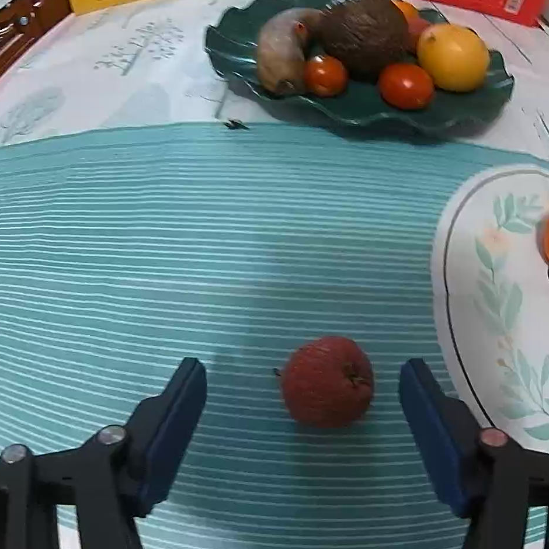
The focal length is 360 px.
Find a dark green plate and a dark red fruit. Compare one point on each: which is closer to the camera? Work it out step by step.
Dark green plate: pixel (233, 37), depth ~ 24.3 cm
Dark red fruit: pixel (327, 379), depth ~ 11.0 cm
Comparison: 11.0 < 24.3
Answer: dark red fruit
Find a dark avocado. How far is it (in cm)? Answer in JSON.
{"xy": [363, 32], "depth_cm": 18.5}
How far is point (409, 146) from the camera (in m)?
0.202
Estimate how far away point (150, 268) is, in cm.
15.8
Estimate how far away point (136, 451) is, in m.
0.068
